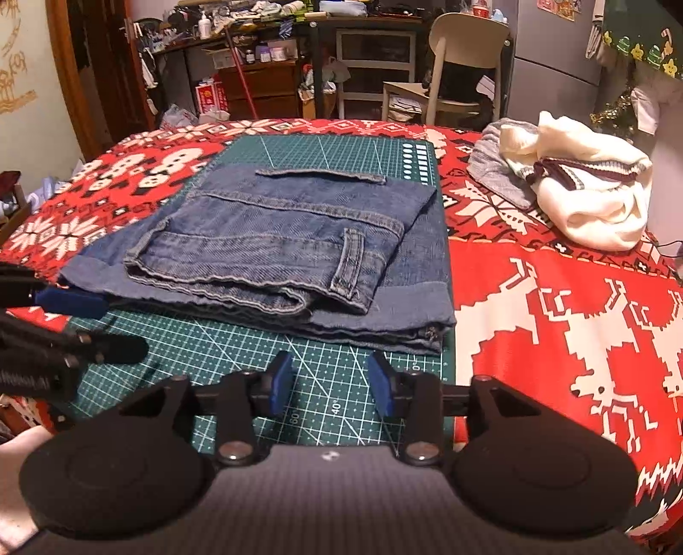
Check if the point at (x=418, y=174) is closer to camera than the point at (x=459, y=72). yes
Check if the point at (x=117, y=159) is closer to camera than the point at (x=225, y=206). no
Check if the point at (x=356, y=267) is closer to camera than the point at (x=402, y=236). yes
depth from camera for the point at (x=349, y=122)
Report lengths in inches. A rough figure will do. In camera coordinates, the point at (x=349, y=122) has a depth of 19 inches.
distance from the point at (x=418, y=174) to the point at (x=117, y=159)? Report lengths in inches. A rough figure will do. distance from the point at (x=418, y=174) to the point at (x=117, y=159) is roughly 21 inches
